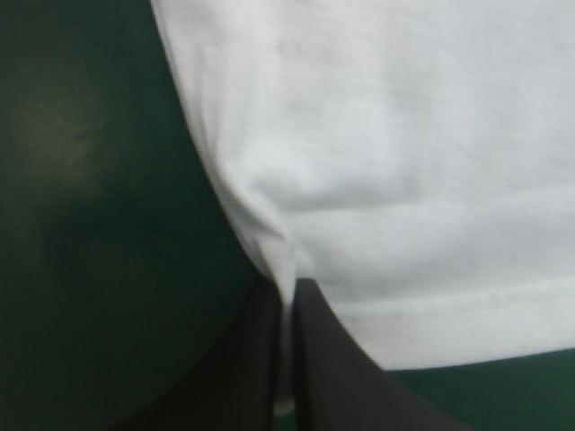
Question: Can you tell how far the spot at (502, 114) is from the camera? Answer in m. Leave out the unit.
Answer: 0.119

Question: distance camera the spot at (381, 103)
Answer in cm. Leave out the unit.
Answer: 11.4

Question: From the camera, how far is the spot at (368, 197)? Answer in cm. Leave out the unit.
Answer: 11.8

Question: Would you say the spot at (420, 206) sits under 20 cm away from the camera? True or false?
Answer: true

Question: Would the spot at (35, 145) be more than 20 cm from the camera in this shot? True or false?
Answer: false

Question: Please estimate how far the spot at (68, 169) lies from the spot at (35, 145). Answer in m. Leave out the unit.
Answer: 0.009

